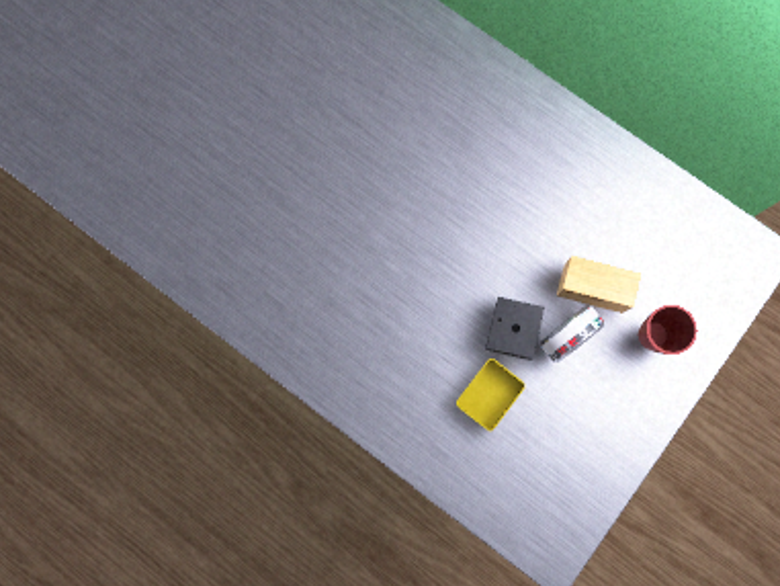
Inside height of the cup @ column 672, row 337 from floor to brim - 9cm
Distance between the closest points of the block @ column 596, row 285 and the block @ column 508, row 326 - 3cm
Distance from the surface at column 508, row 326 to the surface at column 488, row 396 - 10cm
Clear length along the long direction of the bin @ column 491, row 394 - 7cm
